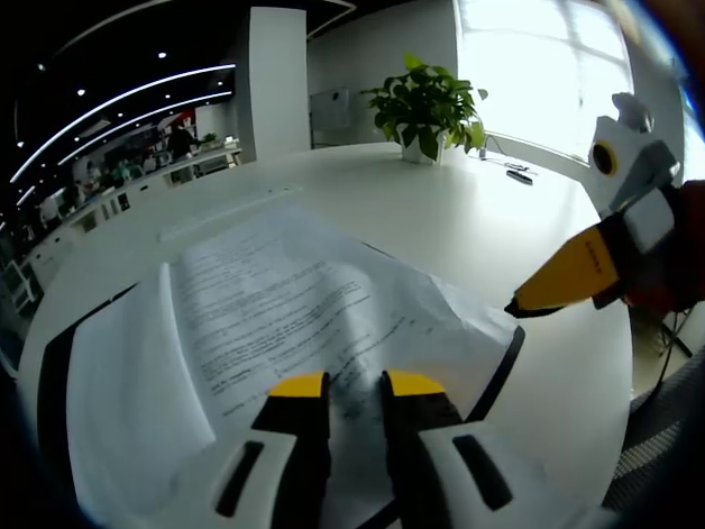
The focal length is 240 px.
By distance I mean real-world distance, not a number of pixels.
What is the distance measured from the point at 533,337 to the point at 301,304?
0.18m

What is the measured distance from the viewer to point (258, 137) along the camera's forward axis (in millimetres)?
2246

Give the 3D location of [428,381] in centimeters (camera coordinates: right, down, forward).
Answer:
(3.4, 5.3, 9.4)

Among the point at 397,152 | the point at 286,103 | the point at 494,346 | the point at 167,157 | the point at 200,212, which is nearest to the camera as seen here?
the point at 494,346

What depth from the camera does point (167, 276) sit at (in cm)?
19.7

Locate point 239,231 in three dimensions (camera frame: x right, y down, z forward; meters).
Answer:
(-0.146, -0.042, 0.280)

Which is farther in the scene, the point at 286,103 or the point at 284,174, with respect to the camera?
the point at 286,103

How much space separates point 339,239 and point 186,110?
21.876ft

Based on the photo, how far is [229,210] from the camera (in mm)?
379

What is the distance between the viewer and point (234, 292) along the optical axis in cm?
17.8

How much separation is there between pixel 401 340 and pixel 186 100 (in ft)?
23.03

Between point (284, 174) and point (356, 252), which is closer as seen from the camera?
point (356, 252)

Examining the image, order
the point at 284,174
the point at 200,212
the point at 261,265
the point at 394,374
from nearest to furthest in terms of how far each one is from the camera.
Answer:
1. the point at 394,374
2. the point at 261,265
3. the point at 200,212
4. the point at 284,174

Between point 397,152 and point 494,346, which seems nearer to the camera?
point 494,346

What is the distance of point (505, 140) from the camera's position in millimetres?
1560

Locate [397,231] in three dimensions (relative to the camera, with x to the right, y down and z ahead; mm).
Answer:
(54, -39, 278)

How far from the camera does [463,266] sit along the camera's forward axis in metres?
0.22

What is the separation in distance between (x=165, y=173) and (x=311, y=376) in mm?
2373

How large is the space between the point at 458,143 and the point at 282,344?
788 millimetres

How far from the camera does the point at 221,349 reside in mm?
131

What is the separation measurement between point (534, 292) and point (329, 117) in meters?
3.46

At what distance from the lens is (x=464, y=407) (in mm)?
99

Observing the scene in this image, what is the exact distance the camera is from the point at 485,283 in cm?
19.3
